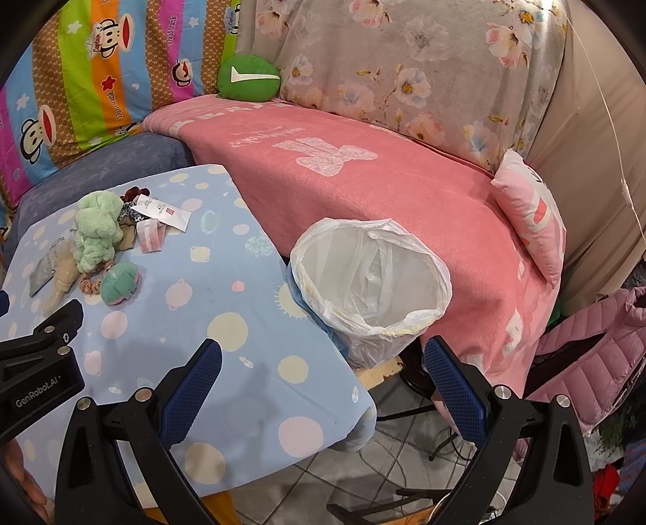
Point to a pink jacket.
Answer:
(594,343)

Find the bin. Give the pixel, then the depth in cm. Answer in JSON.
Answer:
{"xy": [370, 279], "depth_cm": 52.6}

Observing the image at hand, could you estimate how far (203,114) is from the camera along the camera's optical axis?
789 mm

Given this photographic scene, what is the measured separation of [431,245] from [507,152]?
0.66 meters

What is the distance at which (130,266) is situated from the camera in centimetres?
27.8

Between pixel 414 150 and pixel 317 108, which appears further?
pixel 317 108

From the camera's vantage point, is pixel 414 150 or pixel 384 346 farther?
pixel 414 150

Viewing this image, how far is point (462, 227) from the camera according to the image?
488mm

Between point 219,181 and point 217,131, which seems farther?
point 217,131

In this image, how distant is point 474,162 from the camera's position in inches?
32.30

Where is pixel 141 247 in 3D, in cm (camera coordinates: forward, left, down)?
(34.2, 31.2, -4.0)

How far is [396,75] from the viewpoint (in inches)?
29.97

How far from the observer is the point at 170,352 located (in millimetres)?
247

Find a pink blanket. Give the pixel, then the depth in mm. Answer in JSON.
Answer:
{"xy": [363, 170], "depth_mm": 590}

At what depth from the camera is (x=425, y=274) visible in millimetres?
429

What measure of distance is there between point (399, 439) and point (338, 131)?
4.046 ft

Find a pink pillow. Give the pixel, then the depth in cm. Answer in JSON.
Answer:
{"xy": [533, 218], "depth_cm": 50.5}

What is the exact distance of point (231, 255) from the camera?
37.3 cm

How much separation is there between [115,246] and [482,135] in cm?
117.4

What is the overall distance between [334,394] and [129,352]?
25.8 centimetres

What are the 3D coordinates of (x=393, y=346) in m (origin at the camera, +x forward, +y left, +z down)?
(0.334, -0.096, 0.106)
